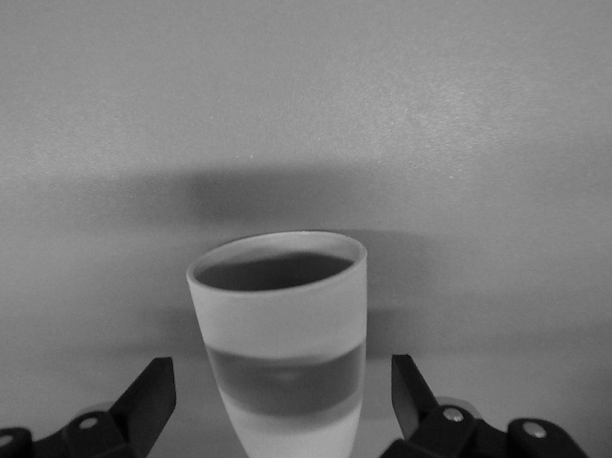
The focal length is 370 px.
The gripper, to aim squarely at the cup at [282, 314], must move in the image up.
